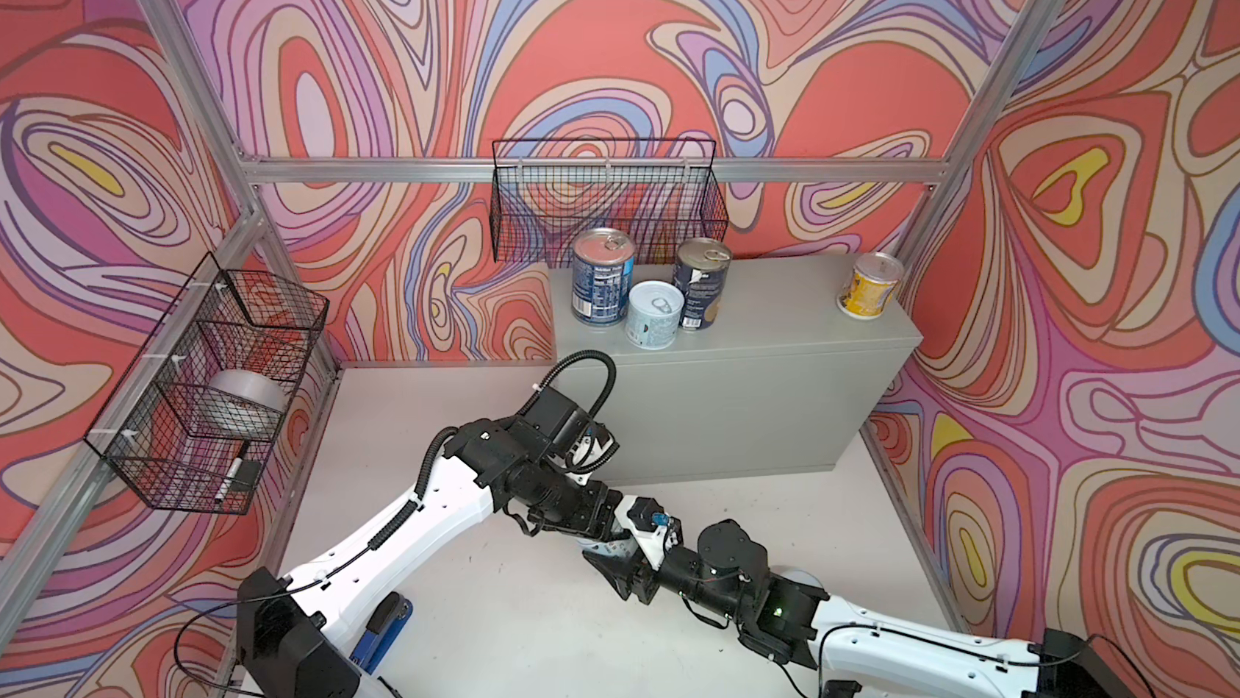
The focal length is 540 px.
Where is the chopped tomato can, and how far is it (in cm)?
(702, 264), 73.1 cm
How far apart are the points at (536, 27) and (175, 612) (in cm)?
100.2
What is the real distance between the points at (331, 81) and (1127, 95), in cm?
107.2
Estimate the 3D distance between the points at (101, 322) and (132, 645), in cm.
40.8
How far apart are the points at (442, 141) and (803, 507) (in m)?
0.917
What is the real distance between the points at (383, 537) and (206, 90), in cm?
79.1
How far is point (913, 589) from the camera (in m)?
0.920
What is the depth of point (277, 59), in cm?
81.3
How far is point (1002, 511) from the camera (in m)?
0.832
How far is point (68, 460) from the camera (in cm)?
60.9
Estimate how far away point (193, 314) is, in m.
0.765
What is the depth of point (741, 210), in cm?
101.5
